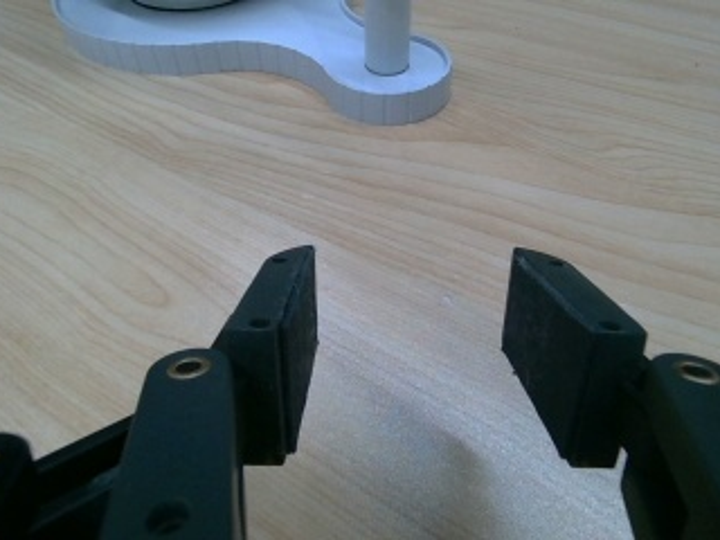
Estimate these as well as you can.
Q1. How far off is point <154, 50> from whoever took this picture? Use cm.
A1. Maybe 23.7 cm.

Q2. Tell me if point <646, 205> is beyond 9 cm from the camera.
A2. yes

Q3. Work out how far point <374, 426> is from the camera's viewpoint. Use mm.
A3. About 125 mm.

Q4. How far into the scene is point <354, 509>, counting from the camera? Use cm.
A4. Looks like 11.2 cm.

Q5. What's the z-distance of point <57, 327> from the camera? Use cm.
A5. It's about 14.7 cm away.

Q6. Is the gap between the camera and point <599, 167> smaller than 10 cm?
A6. no

